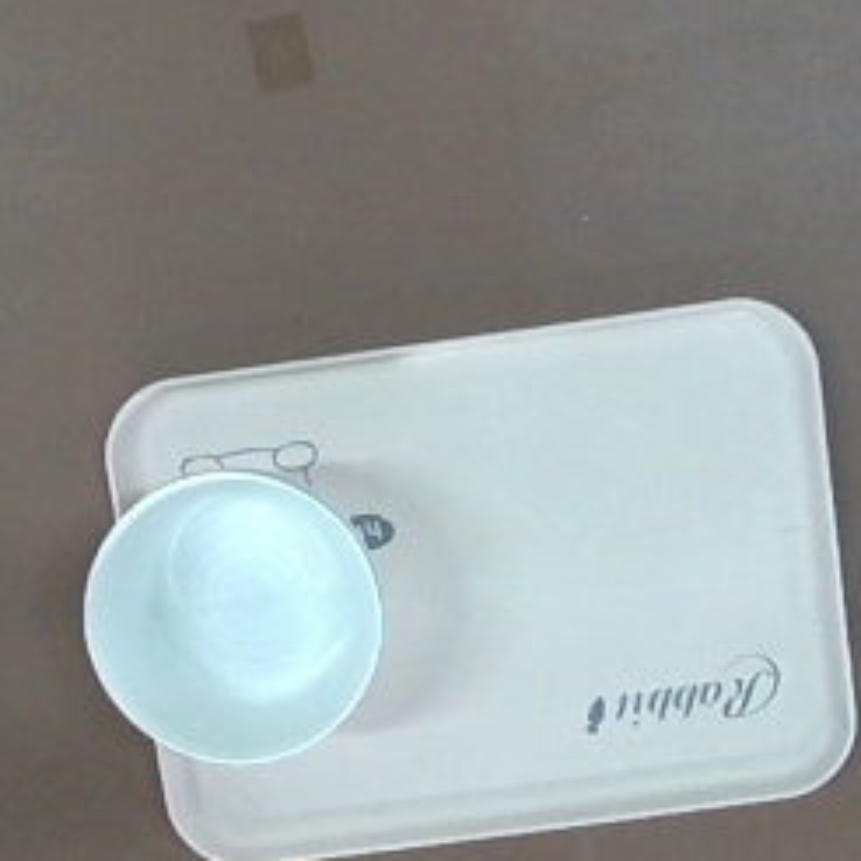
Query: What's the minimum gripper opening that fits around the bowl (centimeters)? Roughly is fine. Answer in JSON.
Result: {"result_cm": 12}
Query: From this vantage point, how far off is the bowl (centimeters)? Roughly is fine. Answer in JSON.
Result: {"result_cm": 58}
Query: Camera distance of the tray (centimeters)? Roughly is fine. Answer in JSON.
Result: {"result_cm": 59}
